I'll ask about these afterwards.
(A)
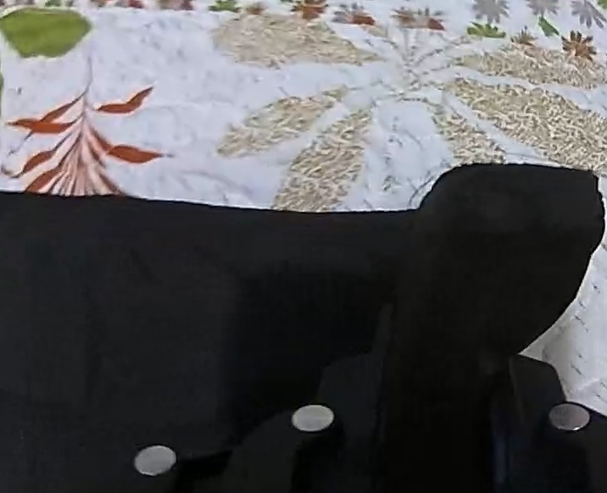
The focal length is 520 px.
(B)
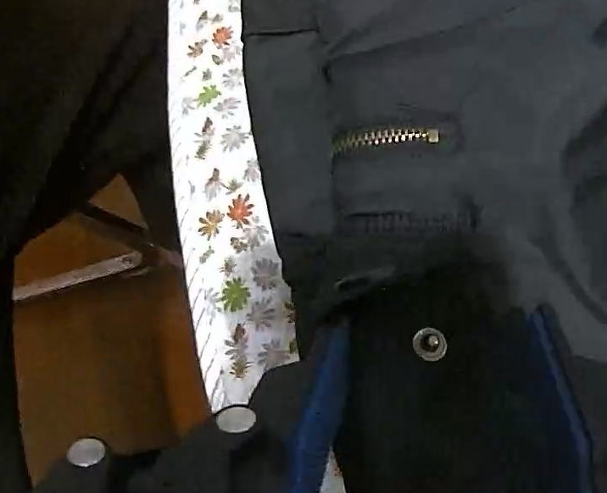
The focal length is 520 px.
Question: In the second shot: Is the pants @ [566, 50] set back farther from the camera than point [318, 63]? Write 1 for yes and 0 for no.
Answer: 0

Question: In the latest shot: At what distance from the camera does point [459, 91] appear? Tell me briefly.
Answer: The distance between the lens and point [459, 91] is 156 mm.

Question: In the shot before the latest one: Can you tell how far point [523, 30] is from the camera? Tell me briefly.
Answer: The image puts point [523, 30] at a depth of 156 mm.

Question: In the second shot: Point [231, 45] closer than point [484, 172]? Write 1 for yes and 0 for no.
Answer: 0

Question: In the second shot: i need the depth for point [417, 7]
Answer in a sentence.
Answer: The estimated depth of point [417, 7] from the camera is 162 mm.

